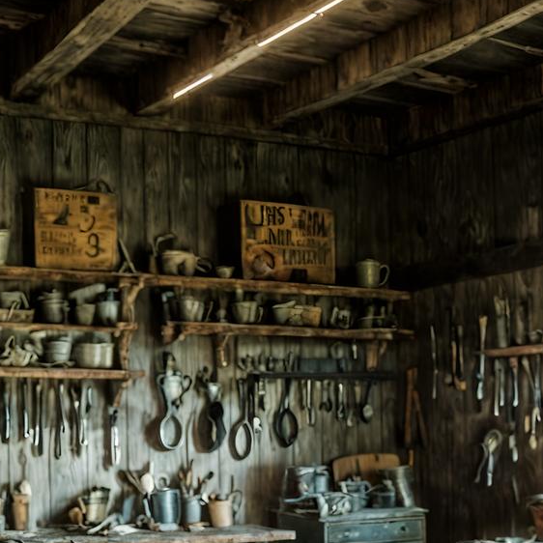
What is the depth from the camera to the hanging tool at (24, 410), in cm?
561.3
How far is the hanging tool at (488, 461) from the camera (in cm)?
587.5
